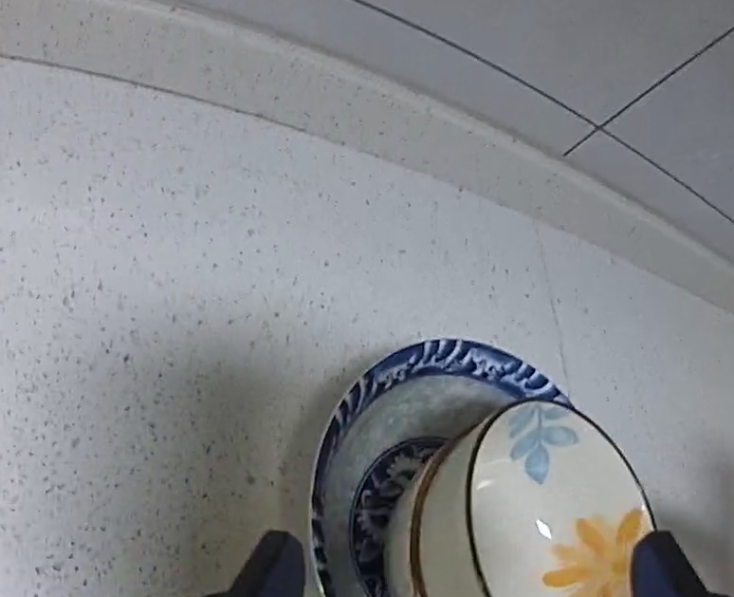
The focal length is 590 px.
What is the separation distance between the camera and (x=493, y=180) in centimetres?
38.1

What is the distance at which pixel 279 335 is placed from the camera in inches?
10.65

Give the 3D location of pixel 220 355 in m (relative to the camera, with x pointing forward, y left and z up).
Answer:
(0.252, 0.065, -0.024)

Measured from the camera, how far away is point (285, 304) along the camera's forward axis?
0.279 m

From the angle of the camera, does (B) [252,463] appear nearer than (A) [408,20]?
Yes

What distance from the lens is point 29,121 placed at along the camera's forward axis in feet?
0.817

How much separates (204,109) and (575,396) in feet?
0.936

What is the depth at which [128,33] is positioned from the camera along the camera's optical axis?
260 mm

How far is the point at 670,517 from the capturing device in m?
0.351

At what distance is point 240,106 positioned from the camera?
1.026 feet

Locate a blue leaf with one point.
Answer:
[538,460]

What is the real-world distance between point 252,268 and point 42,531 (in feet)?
0.503

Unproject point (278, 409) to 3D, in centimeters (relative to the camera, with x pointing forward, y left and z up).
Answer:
(25.3, 4.0, -4.8)

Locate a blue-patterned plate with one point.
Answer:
[345,447]

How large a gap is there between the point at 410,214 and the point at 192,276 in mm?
144

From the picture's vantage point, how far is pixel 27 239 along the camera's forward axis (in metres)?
0.227

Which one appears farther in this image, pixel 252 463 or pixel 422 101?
pixel 422 101

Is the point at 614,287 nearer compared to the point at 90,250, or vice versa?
the point at 90,250

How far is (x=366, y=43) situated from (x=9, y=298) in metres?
0.214
